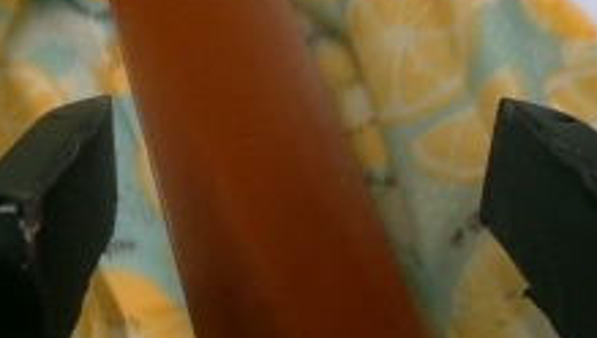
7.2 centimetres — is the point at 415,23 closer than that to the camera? No.
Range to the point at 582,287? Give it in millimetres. 81 millimetres.
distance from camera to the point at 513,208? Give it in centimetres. 9.6 centimetres.
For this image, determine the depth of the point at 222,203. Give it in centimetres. 14.2 centimetres.
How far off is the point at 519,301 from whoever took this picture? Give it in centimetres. 13.6 centimetres.
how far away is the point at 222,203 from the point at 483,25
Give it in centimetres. 7.8 centimetres.
